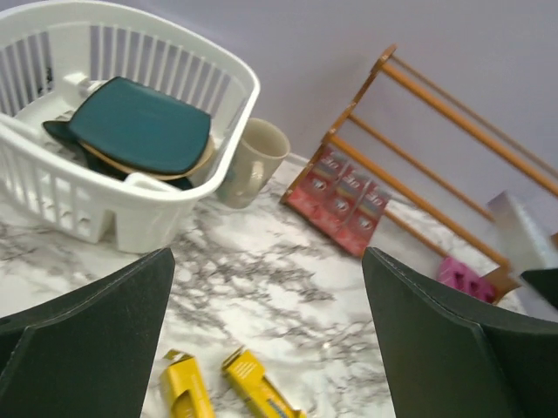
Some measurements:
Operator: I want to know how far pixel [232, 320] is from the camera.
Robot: 0.477 m
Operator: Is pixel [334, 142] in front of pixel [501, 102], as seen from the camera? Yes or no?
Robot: yes
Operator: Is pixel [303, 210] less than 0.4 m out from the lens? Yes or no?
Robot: no
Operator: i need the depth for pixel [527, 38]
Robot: 0.605 m
